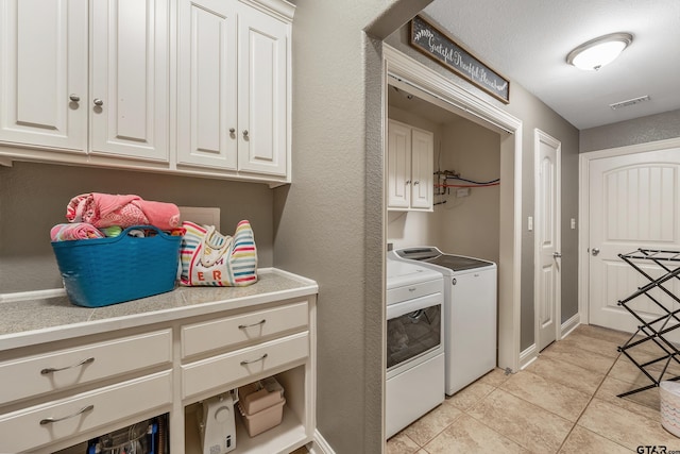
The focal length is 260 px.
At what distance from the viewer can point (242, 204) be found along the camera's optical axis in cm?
167

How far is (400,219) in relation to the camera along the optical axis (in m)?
2.70

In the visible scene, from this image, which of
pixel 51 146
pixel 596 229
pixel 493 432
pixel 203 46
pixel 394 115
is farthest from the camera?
pixel 596 229

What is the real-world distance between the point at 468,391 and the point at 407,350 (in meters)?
0.80

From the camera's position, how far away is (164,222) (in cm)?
117

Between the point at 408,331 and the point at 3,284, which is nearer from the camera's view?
the point at 3,284

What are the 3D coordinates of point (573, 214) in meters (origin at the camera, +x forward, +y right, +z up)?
(3.18, 2.81, 0.15)

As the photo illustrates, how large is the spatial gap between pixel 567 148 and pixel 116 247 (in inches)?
163

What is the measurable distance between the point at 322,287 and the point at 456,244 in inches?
87.6

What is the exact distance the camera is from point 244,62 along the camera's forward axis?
4.59 ft

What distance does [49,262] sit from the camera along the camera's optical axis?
118 centimetres

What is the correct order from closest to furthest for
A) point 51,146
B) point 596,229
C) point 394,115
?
1. point 51,146
2. point 394,115
3. point 596,229

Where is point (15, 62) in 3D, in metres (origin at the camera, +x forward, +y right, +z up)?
(0.94, -1.15, 0.58)

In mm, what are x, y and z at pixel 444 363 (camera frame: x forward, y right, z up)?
(1861, 738, -959)

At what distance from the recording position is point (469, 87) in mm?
1798

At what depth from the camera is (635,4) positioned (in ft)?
4.63

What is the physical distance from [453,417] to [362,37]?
2197 mm

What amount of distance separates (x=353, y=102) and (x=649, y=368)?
11.1 ft

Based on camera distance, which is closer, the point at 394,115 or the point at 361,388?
the point at 361,388

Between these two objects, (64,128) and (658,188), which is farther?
(658,188)

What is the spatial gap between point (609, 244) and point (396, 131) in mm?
2961

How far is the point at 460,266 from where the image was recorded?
2.09 metres

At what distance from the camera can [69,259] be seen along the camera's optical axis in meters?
0.96
